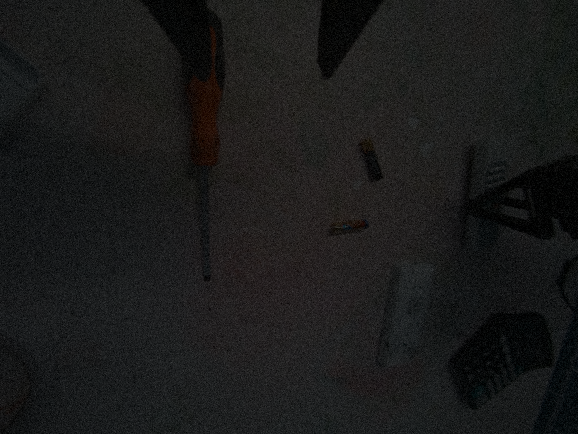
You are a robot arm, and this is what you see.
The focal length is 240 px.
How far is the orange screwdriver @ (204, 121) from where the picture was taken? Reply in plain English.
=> The orange screwdriver @ (204, 121) is at a depth of 17.7 cm.
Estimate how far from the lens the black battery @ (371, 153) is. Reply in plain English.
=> From the viewpoint of this photo, the black battery @ (371, 153) is 25.8 cm away.
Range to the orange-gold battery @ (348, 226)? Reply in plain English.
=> The range from the camera to the orange-gold battery @ (348, 226) is 26.5 cm.
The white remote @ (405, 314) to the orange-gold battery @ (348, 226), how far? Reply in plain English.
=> Straight-line distance, the white remote @ (405, 314) to the orange-gold battery @ (348, 226): 13.8 cm.
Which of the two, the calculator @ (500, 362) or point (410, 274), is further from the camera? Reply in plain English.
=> Of the calculator @ (500, 362) and point (410, 274), the one farther from the camera is the calculator @ (500, 362).
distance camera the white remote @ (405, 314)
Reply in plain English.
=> The distance between the lens and the white remote @ (405, 314) is 31.6 cm.
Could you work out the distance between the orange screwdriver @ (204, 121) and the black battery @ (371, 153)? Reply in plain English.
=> The orange screwdriver @ (204, 121) and the black battery @ (371, 153) are 16.8 cm apart.
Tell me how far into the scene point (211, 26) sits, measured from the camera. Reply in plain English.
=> The depth of point (211, 26) is 16.1 cm.
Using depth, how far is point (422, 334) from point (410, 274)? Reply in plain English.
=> Measured point to point, point (422, 334) and point (410, 274) are 11.4 cm apart.
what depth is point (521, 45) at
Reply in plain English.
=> Relative to the camera, point (521, 45) sits at a depth of 32.8 cm.
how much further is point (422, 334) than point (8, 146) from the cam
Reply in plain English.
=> Taking point (8, 146) as the reference, point (422, 334) is farther away by 21.5 cm.
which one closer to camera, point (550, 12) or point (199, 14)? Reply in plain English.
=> For point (550, 12) versus point (199, 14), closer to the camera is point (199, 14).
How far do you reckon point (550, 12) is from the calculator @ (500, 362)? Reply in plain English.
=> The vector from point (550, 12) to the calculator @ (500, 362) has a length of 46.0 cm.
